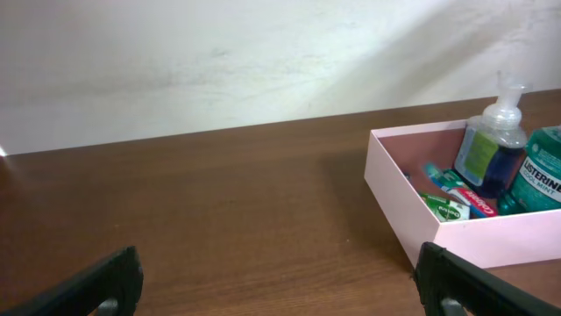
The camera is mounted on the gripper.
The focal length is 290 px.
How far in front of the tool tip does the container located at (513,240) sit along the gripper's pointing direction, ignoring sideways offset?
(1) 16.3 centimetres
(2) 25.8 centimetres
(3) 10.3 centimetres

(1)

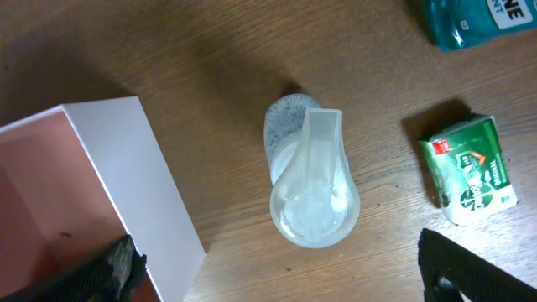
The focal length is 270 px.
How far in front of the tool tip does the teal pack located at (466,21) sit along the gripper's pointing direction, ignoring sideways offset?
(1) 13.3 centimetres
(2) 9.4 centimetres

(1)

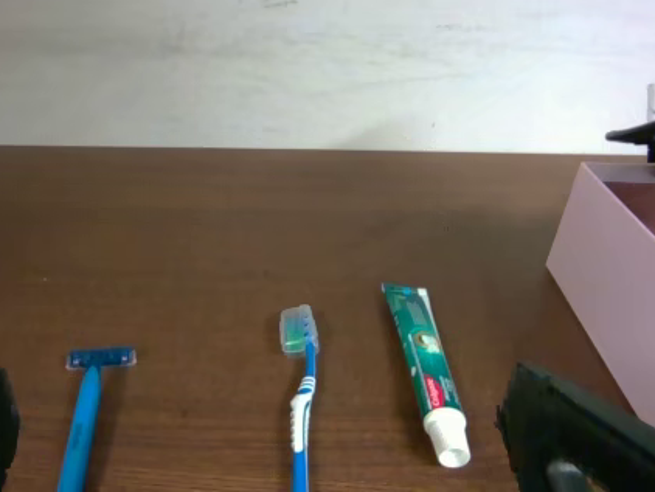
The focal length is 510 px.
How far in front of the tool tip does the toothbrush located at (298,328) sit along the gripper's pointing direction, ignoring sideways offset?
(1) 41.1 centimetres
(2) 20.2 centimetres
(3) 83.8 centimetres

(2)

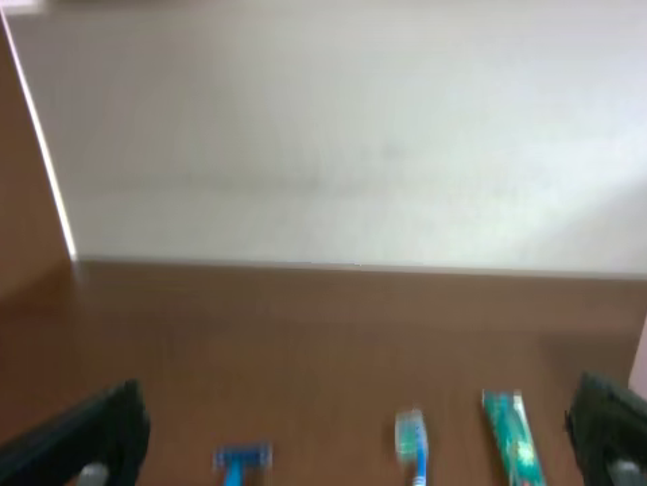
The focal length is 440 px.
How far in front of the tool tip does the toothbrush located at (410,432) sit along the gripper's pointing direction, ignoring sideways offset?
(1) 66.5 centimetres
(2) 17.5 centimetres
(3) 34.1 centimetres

(2)

